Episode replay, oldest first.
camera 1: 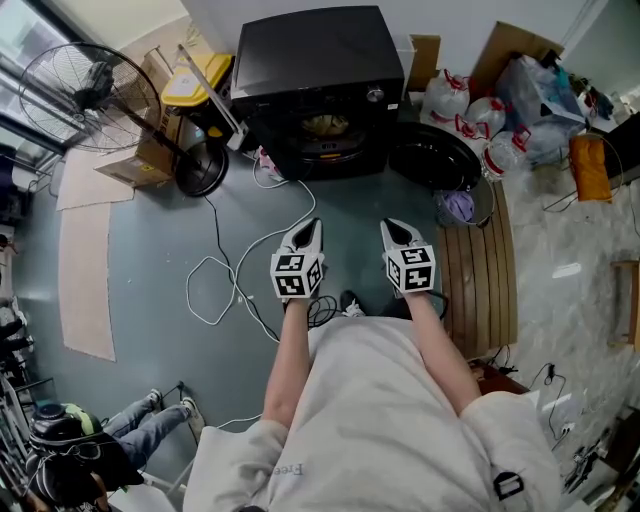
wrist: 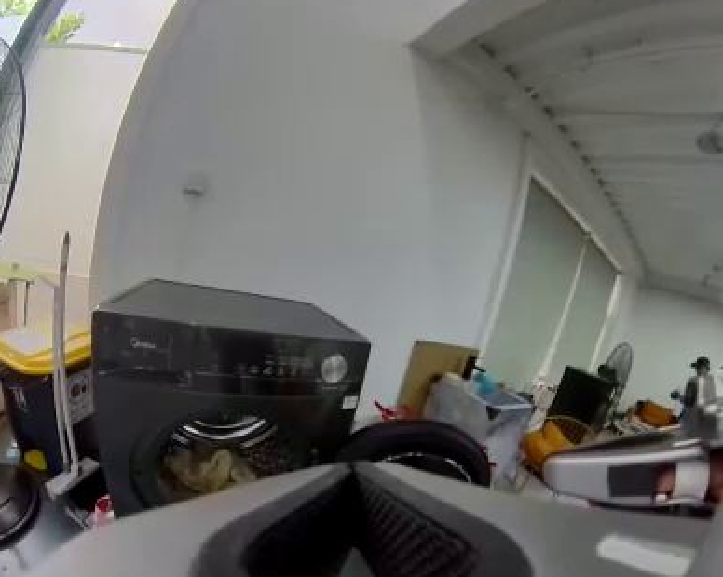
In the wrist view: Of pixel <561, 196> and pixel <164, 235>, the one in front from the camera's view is pixel <164, 235>.
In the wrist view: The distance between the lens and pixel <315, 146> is 1248 millimeters.
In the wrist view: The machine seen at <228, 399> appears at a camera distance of 494 millimeters.
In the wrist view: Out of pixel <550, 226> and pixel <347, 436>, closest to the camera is pixel <347, 436>.
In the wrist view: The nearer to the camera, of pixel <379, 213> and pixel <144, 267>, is pixel <144, 267>.
